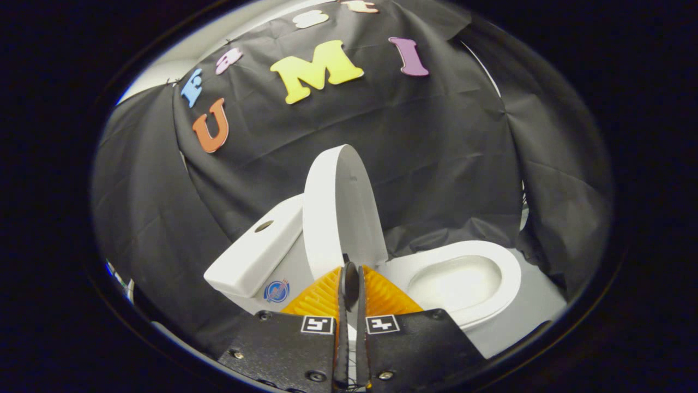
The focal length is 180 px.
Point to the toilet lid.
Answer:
(338, 210)

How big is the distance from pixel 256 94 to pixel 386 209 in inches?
42.38

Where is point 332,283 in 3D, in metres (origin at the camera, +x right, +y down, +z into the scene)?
(-0.015, 0.069, 0.111)

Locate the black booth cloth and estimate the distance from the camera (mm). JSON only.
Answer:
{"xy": [437, 152], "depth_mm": 838}

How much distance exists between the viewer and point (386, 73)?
619 mm

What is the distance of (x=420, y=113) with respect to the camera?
736 mm

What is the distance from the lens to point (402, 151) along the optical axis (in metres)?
0.85

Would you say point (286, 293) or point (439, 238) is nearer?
point (286, 293)

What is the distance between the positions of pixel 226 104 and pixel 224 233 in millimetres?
1061

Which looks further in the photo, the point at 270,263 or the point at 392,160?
the point at 392,160

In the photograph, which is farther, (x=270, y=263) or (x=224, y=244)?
(x=224, y=244)

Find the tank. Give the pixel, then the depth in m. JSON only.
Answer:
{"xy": [256, 254], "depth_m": 0.210}

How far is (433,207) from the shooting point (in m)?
0.99

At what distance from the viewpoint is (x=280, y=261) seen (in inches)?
9.54

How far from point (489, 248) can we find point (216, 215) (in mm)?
1576

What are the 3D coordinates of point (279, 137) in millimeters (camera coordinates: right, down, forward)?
(-388, -368, 804)

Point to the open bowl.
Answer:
[455, 281]

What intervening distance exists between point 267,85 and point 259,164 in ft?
1.72

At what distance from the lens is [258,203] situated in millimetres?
991

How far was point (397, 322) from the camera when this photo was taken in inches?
2.42

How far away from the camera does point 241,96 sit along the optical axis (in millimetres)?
658
